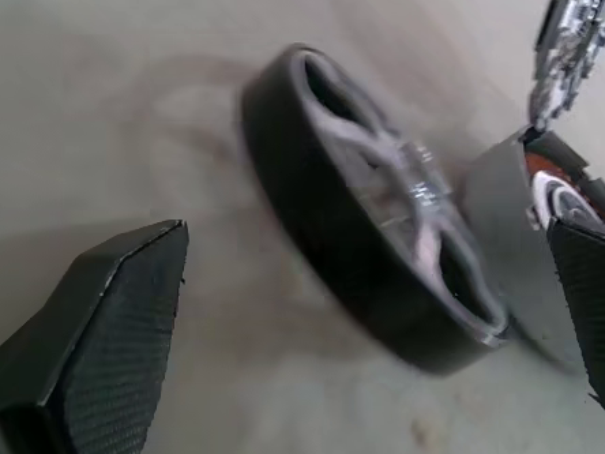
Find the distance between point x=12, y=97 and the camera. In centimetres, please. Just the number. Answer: 10.0
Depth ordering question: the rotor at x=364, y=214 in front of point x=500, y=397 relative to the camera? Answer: yes
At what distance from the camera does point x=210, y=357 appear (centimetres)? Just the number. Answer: 10.1
